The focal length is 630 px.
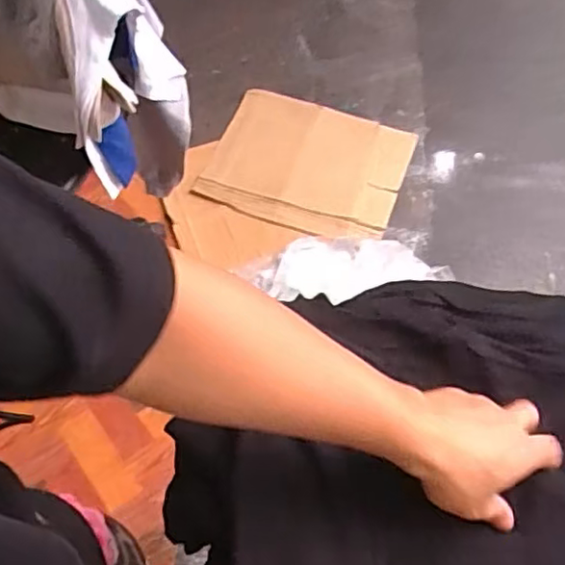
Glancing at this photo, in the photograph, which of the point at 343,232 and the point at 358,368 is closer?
the point at 358,368

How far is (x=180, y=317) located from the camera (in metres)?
0.33

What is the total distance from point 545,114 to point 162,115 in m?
1.18

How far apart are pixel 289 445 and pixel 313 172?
1.27 metres

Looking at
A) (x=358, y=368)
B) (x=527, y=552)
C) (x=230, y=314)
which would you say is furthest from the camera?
(x=527, y=552)

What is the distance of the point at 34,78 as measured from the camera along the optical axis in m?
1.04

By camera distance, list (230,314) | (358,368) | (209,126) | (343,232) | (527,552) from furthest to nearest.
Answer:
(209,126) > (343,232) > (527,552) > (358,368) > (230,314)

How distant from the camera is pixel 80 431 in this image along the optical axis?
1.29 metres

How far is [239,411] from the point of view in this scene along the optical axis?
369 mm

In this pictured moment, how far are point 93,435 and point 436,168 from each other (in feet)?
3.56

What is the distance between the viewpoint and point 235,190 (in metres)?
1.62

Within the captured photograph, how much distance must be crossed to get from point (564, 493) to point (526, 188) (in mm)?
1310

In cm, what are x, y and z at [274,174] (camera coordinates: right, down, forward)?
(-2.1, -29.1, 167.2)

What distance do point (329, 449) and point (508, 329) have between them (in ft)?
0.69

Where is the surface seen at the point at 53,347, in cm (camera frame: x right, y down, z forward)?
(-10.5, 2.9, 29.2)

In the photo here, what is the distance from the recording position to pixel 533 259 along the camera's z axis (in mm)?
1569

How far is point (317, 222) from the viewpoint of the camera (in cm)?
158.2

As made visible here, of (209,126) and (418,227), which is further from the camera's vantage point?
(209,126)

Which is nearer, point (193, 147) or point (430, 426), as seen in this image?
point (430, 426)

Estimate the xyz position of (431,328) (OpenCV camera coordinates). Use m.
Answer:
(0.131, 0.039, 0.560)

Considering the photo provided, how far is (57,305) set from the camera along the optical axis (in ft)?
0.92

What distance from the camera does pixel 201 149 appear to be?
1.71 metres

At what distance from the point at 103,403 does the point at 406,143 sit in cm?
102.9
